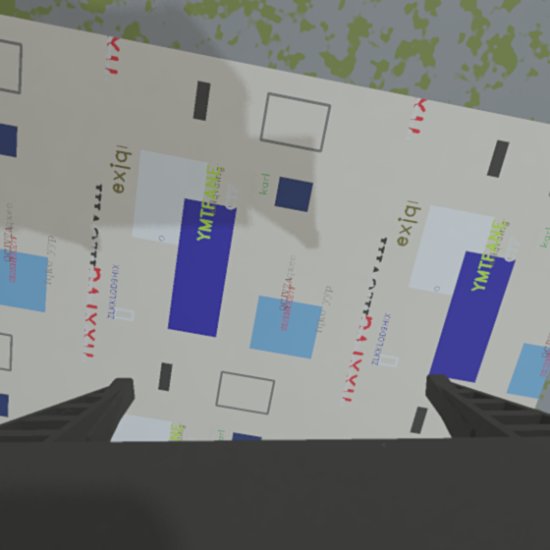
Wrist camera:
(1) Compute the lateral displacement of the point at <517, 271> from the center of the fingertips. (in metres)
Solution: Just about 0.115 metres right.
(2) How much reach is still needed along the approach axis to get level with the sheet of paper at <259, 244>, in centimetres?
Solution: 7.2 centimetres more.
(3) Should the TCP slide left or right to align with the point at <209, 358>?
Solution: Confirmed: left.
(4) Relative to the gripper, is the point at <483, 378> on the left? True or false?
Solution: false
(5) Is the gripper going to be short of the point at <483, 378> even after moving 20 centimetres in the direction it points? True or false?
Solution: false
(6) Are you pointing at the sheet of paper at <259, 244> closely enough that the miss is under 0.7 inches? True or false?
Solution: false
